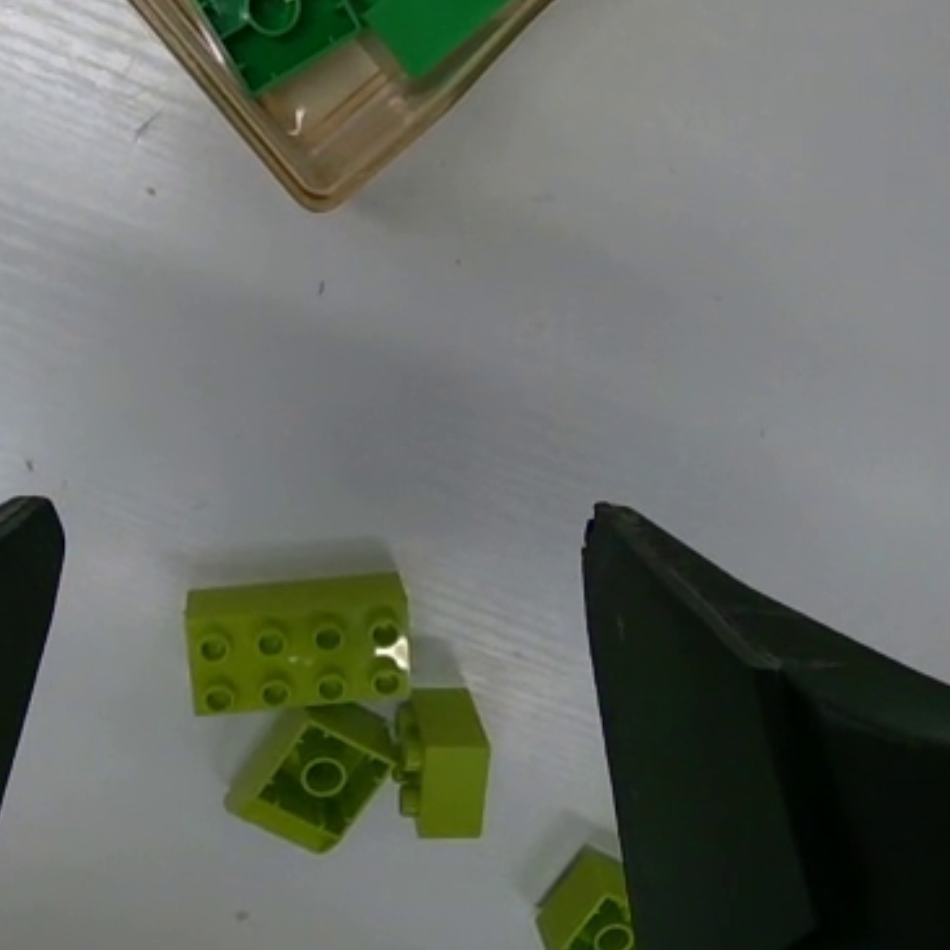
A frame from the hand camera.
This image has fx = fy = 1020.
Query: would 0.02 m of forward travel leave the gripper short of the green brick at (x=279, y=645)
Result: Yes
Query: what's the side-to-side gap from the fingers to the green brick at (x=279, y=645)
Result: Left 0.5 in
